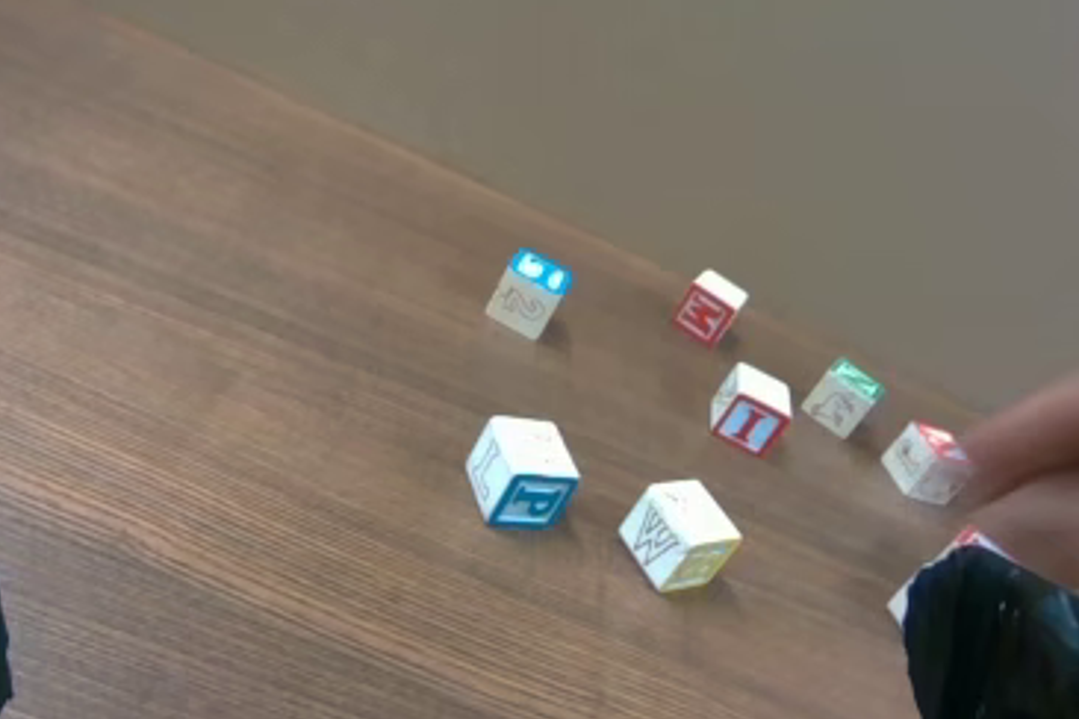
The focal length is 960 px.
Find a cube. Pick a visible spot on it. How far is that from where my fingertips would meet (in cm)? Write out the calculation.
Where the fingertips would meet: at (466, 600), depth: about 9.5 cm
Cube: at (679, 534), depth: about 36.5 cm
Forward = object depth - fingertip depth = 36.5 - 9.5 = 27.0 cm
Right of the fingertips: about 7.9 cm
Down from the fingertips: about 7.0 cm
Straight-line distance = sqrt(forward^2 + right^2 + down^2) = sqrt(27.0^2 + 7.9^2 + 7.0^2) = 29.0 cm
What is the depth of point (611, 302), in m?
0.567
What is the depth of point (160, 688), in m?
0.261
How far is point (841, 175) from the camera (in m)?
0.598
